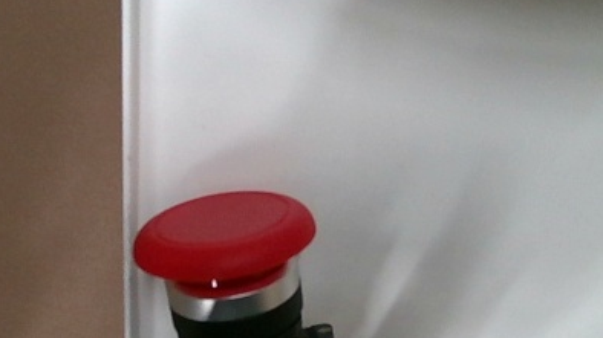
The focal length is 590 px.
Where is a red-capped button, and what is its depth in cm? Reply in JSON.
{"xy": [224, 237], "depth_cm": 14.1}
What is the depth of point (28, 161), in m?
0.28
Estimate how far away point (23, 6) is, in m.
0.26
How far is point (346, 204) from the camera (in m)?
0.23
